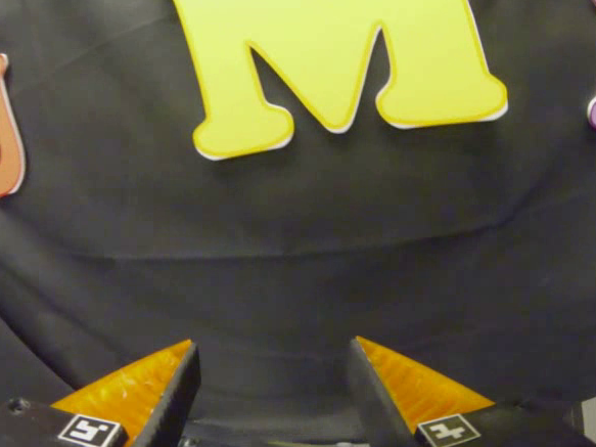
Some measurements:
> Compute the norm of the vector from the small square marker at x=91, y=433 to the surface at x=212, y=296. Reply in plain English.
I get 49.0 centimeters.
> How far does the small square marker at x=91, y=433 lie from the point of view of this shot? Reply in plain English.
5.6 centimeters or so.
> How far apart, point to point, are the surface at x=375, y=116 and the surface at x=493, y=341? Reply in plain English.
Approximately 56.1 centimeters.
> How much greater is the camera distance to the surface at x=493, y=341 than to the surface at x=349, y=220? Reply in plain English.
Just about 13.0 centimeters.
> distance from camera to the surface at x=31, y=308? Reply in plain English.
I'd estimate 65.9 centimeters.
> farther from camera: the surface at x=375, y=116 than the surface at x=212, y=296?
No.
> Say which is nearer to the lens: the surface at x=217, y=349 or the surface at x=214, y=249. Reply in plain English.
Looks like the surface at x=214, y=249.
